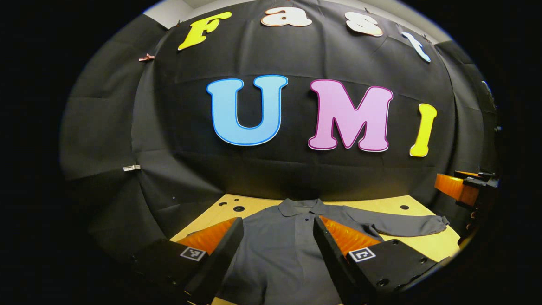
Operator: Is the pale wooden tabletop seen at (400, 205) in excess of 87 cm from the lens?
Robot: No
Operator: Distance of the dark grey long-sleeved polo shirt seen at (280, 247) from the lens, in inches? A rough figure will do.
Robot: 14 in
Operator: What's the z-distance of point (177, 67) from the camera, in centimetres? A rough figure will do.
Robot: 56 cm
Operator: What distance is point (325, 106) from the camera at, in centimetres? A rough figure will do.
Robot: 50 cm
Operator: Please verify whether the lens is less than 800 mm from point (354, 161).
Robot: Yes
